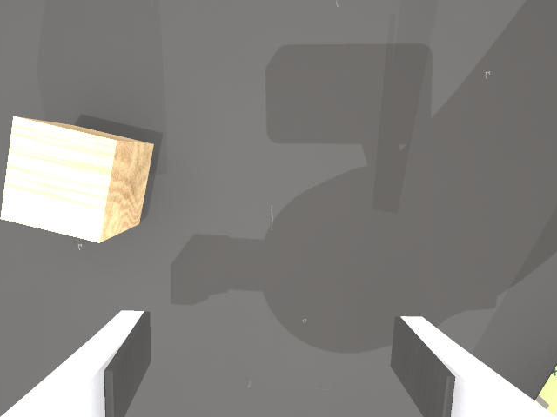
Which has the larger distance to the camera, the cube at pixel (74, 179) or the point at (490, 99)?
point at (490, 99)
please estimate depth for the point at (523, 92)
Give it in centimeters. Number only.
16.2
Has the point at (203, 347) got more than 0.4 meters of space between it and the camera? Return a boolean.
False
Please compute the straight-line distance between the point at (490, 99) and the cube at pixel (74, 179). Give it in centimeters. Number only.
17.2
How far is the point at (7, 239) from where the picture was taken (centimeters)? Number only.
17.3
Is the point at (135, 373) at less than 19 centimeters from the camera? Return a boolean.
True
